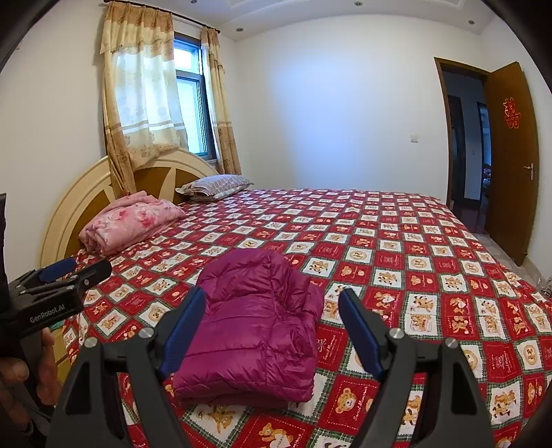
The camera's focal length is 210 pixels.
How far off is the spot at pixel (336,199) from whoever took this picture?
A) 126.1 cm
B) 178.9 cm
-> A
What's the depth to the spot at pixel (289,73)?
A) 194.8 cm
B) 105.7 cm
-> A
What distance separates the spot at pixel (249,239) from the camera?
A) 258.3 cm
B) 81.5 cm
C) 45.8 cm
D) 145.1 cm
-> B
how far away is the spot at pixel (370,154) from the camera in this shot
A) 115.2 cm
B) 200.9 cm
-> B
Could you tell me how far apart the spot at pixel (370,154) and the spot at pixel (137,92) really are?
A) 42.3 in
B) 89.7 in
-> B
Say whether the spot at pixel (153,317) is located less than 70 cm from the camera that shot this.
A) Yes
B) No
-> A
